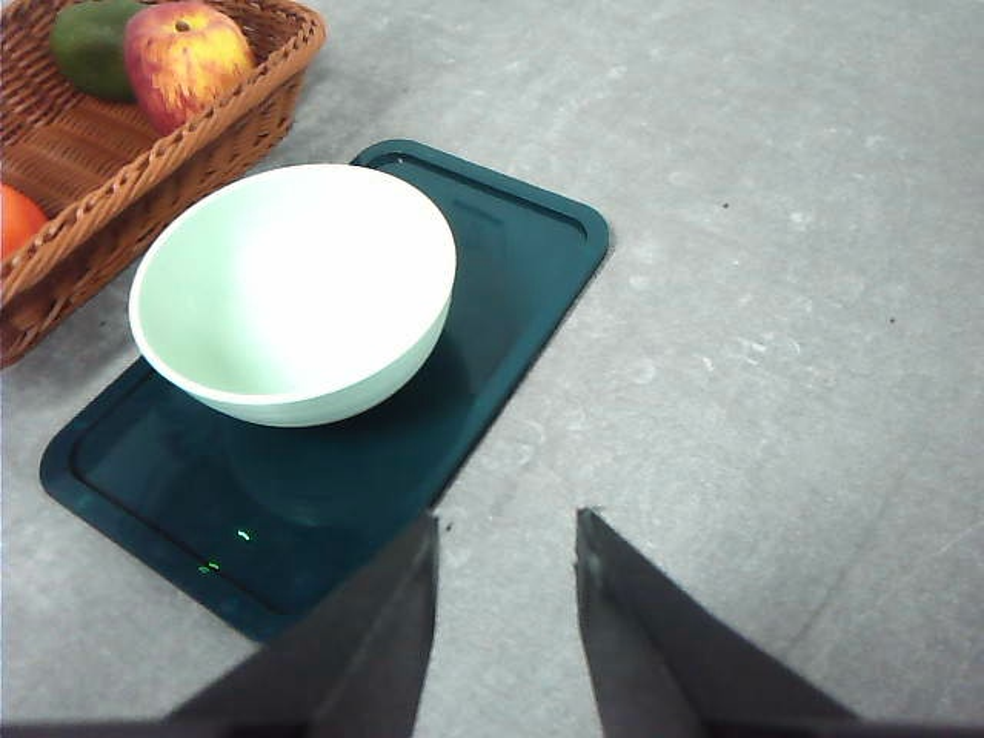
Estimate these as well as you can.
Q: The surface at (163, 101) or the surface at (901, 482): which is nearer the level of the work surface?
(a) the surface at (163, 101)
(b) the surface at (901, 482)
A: b
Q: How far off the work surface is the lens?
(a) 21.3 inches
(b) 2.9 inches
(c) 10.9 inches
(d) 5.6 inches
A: c
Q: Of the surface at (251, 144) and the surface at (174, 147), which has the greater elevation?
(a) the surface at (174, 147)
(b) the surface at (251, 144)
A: a
